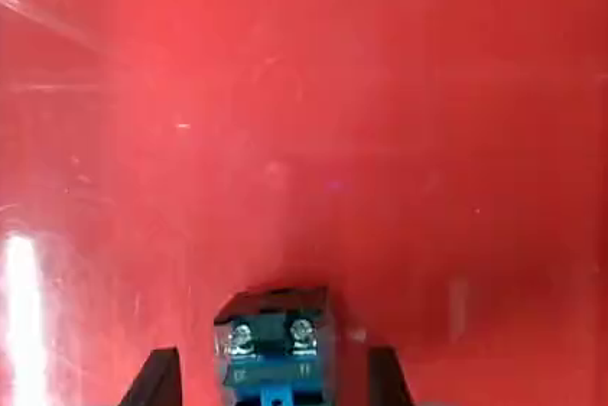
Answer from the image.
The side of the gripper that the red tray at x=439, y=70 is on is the right.
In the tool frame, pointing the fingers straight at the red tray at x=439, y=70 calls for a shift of 4.9 centimetres right and 8.4 centimetres up.
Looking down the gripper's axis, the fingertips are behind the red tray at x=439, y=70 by 2.7 centimetres.
